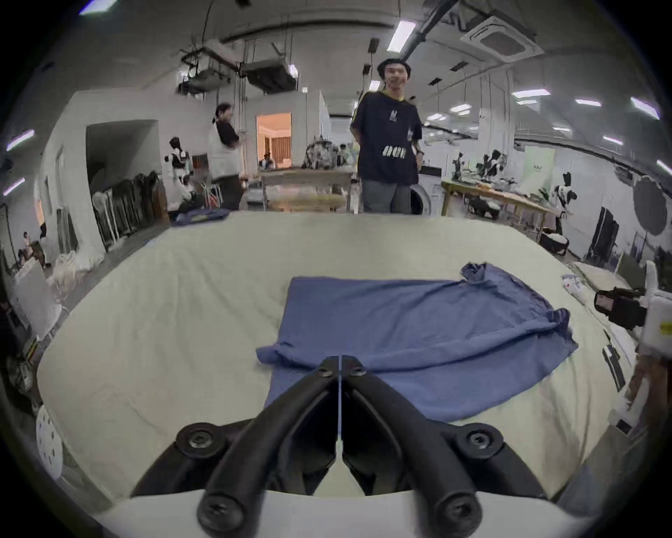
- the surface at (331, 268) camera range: 0.459 m
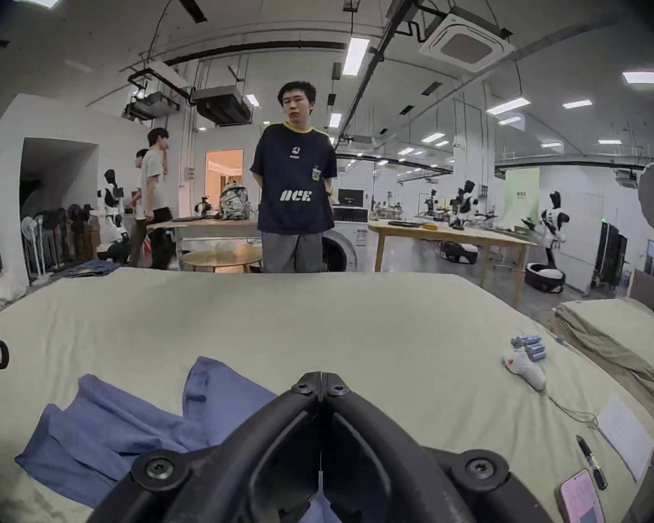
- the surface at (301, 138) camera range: 1.181 m
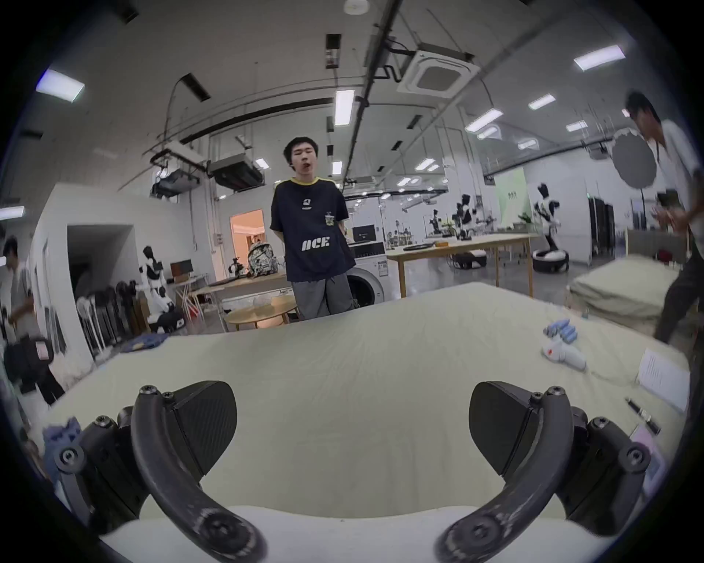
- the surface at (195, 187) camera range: 4.553 m
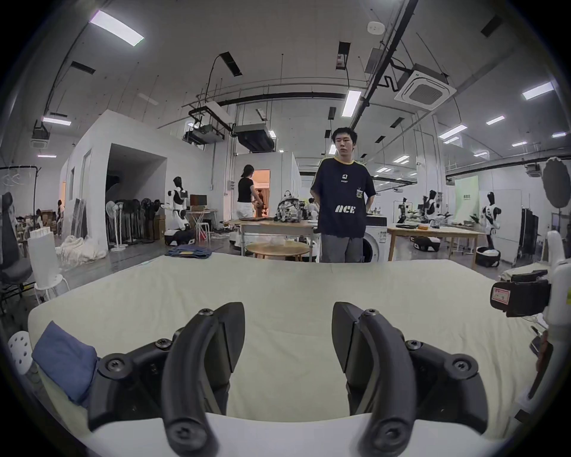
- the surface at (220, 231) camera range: 5.367 m
